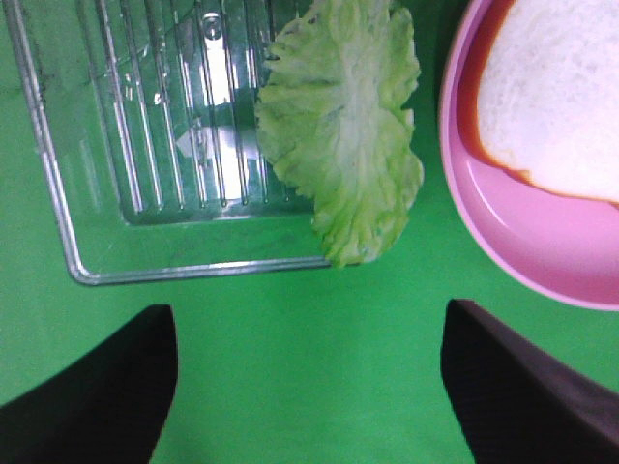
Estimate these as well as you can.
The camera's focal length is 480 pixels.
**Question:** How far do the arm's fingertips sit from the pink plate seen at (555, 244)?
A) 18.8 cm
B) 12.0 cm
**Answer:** A

